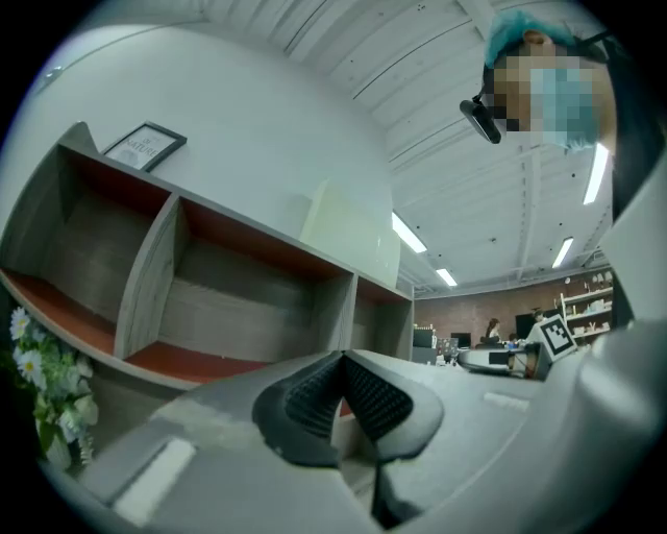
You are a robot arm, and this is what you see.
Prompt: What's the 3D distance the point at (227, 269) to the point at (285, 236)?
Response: 15.3 cm

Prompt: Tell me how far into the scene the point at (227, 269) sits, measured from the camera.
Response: 26.9 cm

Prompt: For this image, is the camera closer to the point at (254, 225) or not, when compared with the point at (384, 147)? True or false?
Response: True

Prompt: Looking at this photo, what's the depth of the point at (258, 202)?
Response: 33.7 cm

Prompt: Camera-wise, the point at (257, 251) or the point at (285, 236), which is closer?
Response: The point at (285, 236)

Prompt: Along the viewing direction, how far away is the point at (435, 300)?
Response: 462.1 cm

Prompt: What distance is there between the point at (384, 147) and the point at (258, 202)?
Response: 118.6 cm

